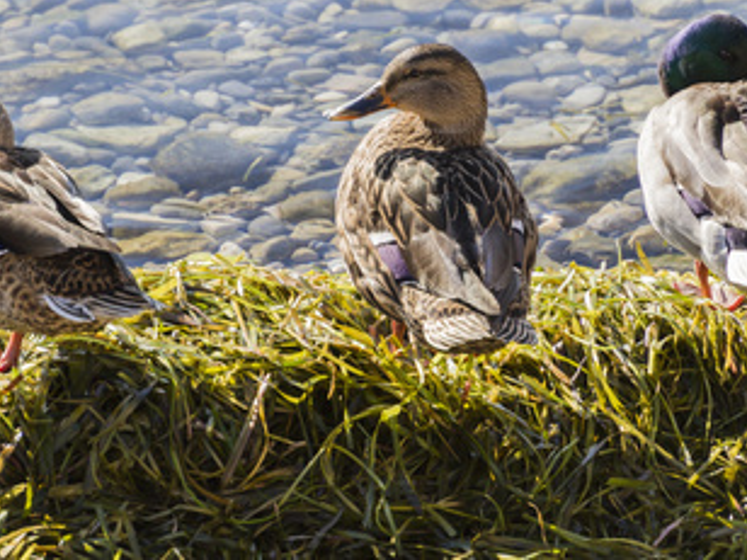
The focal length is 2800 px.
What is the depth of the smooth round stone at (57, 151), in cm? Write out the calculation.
Opposite edges: (26, 135), (89, 162)
True size ≈ 32.0 cm
Apparent size = √((89 − 26)² + (162 − 135)²) = 69 px
Depth = focal length × true size ÷ apparent size = 2800 × 32.0 ÷ 69 = 1298.6 cm
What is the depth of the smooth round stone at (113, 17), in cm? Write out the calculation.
Opposite edges: (86, 24), (136, 11)
True size ≈ 28.4 cm
Apparent size = √((136 − 86)² + (24 − 11)²) = 52 px
Depth = focal length × true size ÷ apparent size = 2800 × 28.4 ÷ 52 = 1529.2 cm
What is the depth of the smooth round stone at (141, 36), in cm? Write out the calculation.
Opposite edges: (113, 44), (163, 29)
True size ≈ 28.3 cm
Apparent size = √((163 − 113)² + (44 − 29)²) = 52 px
Depth = focal length × true size ÷ apparent size = 2800 × 28.3 ÷ 52 = 1523.8 cm
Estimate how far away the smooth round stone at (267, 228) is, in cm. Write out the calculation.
Opposite edges: (248, 234), (286, 223)
True size ≈ 17.3 cm
Apparent size = √((286 − 248)² + (234 − 223)²) = 40 px
Depth = focal length × true size ÷ apparent size = 2800 × 17.3 ÷ 40 = 1211.0 cm
